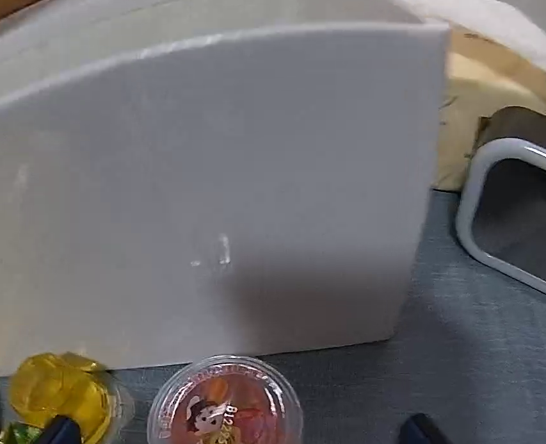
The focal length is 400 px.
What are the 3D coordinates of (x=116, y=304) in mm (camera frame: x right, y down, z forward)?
(-50, 25, 117)

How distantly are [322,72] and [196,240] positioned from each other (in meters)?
0.054

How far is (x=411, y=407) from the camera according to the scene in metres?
0.128

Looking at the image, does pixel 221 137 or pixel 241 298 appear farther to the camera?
pixel 241 298

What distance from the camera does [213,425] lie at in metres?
0.101

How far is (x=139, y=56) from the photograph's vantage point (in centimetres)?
6.9

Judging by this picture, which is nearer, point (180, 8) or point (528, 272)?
point (528, 272)

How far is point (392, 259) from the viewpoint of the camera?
11.5cm

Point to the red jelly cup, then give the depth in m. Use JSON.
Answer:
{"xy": [224, 428], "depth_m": 0.100}

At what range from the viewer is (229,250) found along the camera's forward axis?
0.347ft

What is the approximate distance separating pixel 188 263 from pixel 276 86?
5.6cm

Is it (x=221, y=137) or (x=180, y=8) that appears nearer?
(x=221, y=137)

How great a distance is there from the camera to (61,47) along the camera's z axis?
0.770 ft

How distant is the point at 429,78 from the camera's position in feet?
0.252

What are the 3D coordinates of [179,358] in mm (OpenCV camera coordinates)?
(-36, 53, 144)

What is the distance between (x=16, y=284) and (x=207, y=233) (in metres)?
0.065

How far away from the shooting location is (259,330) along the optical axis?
13.6cm

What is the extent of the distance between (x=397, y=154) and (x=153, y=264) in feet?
0.232
